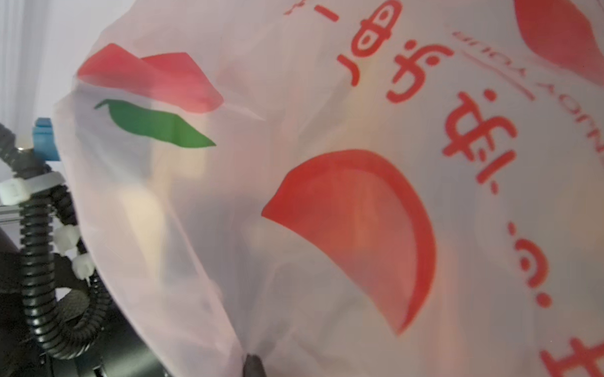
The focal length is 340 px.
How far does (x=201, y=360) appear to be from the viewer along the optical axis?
83 mm

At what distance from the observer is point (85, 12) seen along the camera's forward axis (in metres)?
0.422

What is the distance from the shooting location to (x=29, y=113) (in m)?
0.502

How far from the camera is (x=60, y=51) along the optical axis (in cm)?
44.7

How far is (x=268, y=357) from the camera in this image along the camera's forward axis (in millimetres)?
99

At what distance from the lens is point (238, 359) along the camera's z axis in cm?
8.7

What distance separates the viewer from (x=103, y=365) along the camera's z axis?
13.8 centimetres

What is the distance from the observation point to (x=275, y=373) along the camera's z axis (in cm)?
9.6

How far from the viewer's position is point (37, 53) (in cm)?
43.0
